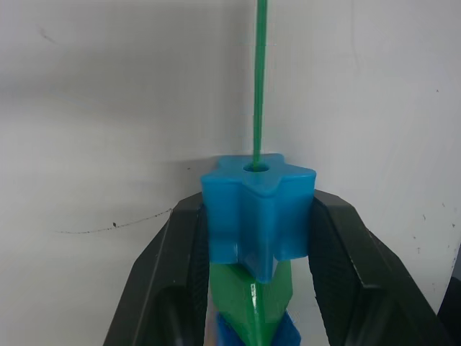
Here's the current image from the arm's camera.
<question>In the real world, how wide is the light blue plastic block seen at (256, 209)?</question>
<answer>The breadth of the light blue plastic block seen at (256, 209) is about 3.0 centimetres.</answer>
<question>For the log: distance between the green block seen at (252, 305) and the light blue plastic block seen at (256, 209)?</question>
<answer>Straight-line distance, the green block seen at (252, 305) to the light blue plastic block seen at (256, 209): 3.7 centimetres.</answer>
